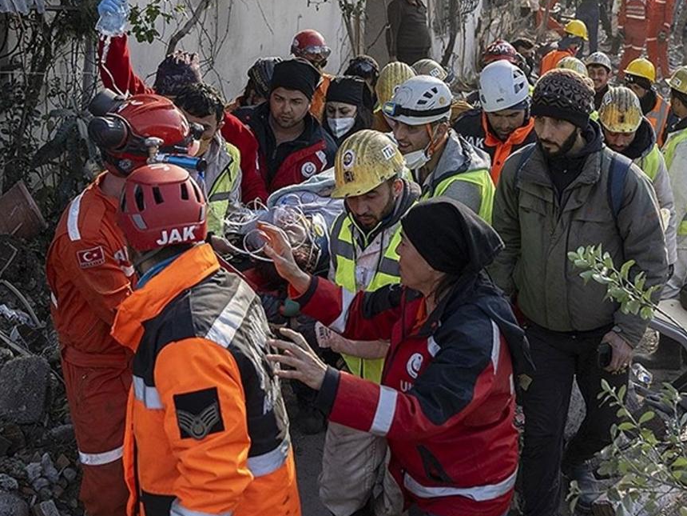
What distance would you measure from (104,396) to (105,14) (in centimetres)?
254

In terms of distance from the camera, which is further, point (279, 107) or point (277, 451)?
point (279, 107)

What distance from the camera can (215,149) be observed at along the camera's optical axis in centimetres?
538

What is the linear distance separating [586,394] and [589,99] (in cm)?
130

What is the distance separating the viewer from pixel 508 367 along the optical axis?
347cm

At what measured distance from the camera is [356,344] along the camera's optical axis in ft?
13.1

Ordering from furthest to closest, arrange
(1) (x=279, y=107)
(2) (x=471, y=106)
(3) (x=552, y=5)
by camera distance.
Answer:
(3) (x=552, y=5) > (2) (x=471, y=106) > (1) (x=279, y=107)

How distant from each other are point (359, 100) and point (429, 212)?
352 centimetres

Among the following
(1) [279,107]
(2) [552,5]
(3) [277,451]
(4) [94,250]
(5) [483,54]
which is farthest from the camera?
(2) [552,5]

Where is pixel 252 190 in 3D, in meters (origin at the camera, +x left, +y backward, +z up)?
(0.48, -5.77, 0.35)

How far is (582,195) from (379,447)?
4.28 feet

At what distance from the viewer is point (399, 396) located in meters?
3.27

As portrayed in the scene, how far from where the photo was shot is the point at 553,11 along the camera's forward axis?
22.6 m

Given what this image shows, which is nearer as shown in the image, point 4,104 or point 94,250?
point 94,250

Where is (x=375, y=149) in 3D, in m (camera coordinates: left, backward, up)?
(-0.12, -4.04, 0.40)

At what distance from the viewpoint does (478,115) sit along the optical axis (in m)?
6.60

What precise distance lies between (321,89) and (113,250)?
11.6 ft

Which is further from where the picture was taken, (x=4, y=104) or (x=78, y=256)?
(x=4, y=104)

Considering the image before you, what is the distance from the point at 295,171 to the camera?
19.8 feet

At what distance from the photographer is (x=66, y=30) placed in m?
7.09

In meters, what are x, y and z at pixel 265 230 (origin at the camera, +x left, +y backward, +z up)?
(0.29, -4.13, 0.10)

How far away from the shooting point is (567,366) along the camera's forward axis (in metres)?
4.66

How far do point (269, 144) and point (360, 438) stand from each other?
8.64ft
